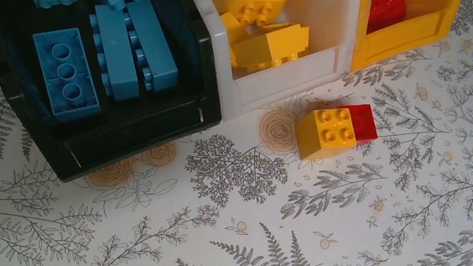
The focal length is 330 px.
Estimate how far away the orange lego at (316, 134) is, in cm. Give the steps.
Physical span ≈ 4.7 cm
Edges: (297, 138), (353, 128)
Span in pixels = √((353 − 297)² + (138 − 128)²) = 57 px
Distance = focal length × physical span ÷ span in pixels = 330 × 4.7 ÷ 57 = 27.2 cm
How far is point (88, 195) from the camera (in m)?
0.245
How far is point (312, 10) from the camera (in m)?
0.272
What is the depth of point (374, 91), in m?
0.317
